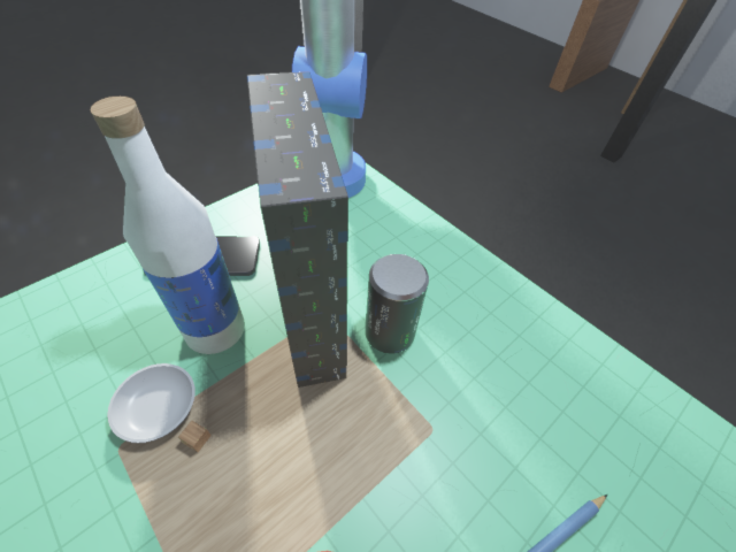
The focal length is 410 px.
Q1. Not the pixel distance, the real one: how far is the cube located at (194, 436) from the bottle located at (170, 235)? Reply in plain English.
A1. It comes to 8.3 inches.

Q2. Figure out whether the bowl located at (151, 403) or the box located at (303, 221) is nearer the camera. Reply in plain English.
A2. The box sits closer.

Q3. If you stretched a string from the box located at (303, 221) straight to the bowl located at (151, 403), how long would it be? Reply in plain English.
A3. Around 12.6 inches, point to point.

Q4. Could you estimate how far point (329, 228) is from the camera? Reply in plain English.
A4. The camera is 11.6 inches from point (329, 228).

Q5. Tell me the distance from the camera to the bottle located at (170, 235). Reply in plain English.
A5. Roughly 14.1 inches from the viewpoint.

